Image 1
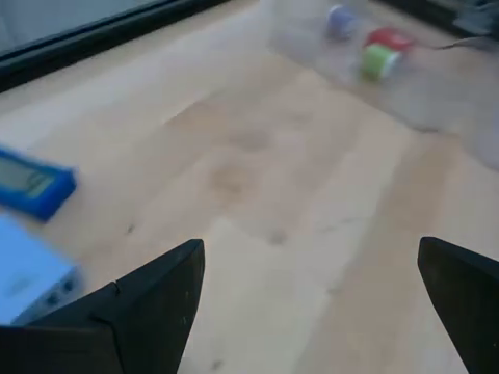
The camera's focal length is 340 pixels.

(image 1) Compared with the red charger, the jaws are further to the left in the image.
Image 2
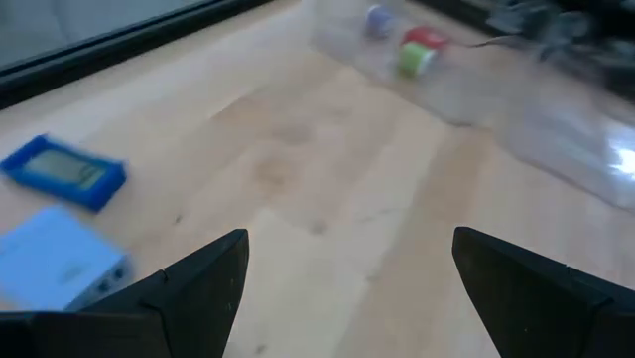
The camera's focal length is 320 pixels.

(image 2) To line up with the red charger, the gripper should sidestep right.
